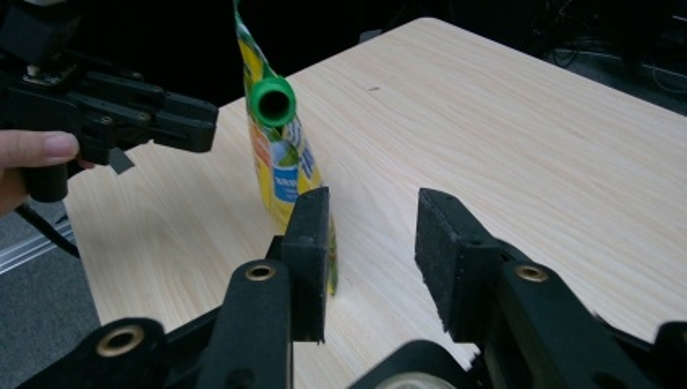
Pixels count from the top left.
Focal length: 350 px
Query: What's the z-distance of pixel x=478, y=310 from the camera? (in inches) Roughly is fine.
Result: approx. 3 inches
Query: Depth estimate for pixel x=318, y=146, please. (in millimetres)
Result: approx. 403 millimetres
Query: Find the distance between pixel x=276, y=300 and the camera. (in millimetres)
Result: approx. 62 millimetres
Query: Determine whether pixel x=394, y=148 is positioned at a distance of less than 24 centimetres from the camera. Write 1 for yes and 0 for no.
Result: 0
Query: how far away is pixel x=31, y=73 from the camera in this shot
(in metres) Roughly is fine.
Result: approx. 0.21 metres
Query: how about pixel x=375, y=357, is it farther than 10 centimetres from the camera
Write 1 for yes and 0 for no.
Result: 1
